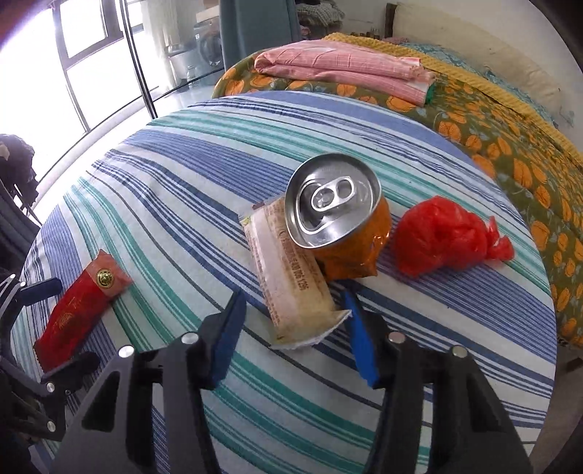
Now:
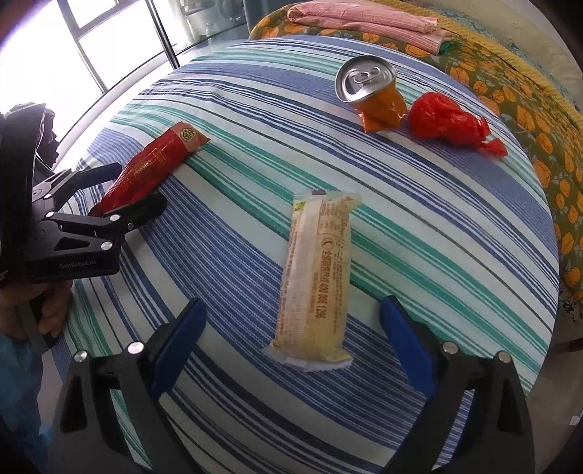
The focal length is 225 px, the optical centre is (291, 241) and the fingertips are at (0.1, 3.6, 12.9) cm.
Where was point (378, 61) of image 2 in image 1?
[353, 163]
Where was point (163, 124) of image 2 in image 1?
[97, 229]
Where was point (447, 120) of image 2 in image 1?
[448, 243]
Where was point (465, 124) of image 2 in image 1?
[471, 242]
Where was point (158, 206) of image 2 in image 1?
[90, 363]
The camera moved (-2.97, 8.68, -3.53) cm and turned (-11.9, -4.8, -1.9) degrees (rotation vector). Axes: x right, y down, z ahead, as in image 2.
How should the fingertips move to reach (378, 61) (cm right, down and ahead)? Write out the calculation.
Same point in image 1: (353, 163)
Lens distortion: too large to triangulate
Estimated depth ≈ 12.6 cm
Right of the camera ≈ 7.0 cm
Down from the camera ≈ -14.5 cm
Offset = (right, down, depth) - fingertips = (7.0, -14.5, 12.6) - (0.1, 3.6, 12.9) = (6.9, -18.1, -0.3) cm
Is that point where the fingertips would close? no
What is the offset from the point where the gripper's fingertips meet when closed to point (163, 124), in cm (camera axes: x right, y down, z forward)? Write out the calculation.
Same point in image 1: (97, 229)
Lens distortion: too large to triangulate
Estimated depth ≈ 21.2 cm
Right of the camera ≈ -15.5 cm
Down from the camera ≈ -14.1 cm
Offset = (right, down, depth) - fingertips = (-15.5, -14.1, 21.2) - (0.1, 3.6, 12.9) = (-15.6, -17.7, 8.3) cm
Is that point where the fingertips would close? no
